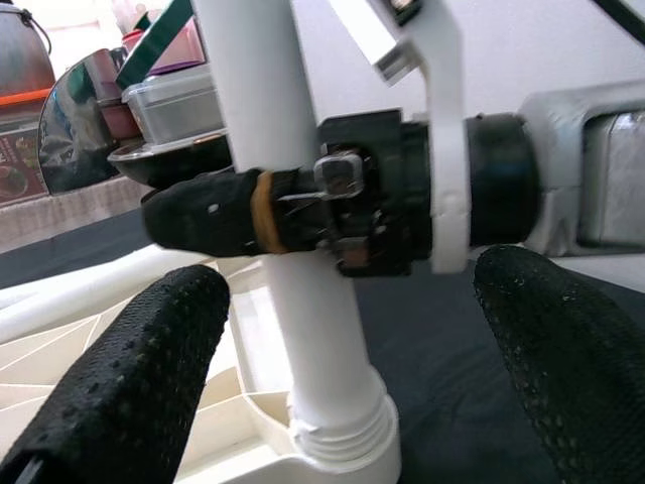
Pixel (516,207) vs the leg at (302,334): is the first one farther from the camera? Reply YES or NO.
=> NO
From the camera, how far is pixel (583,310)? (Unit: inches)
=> 2.7 in
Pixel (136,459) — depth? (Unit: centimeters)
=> 6.1 cm
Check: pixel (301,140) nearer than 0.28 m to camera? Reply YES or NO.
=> YES
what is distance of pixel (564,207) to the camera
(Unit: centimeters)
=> 12.0 cm
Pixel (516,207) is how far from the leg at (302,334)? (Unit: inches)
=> 3.9 in
